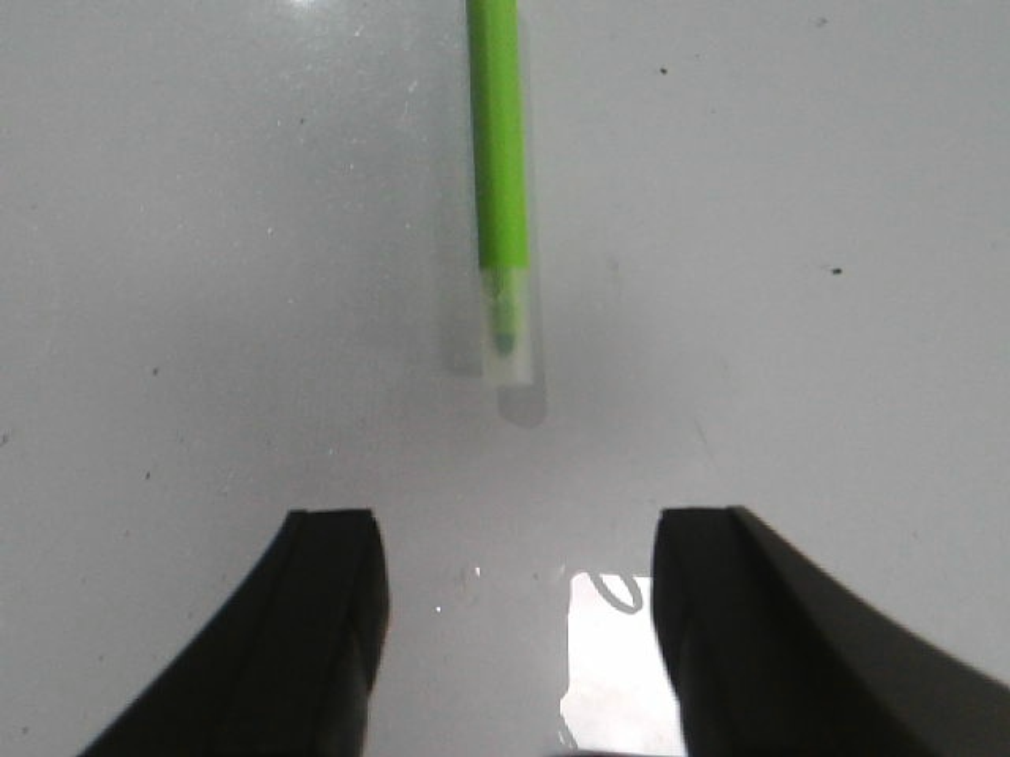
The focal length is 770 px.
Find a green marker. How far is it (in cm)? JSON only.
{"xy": [513, 256], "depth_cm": 25.3}
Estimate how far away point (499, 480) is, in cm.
24.9
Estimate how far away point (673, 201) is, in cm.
25.5
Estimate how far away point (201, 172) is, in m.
0.257
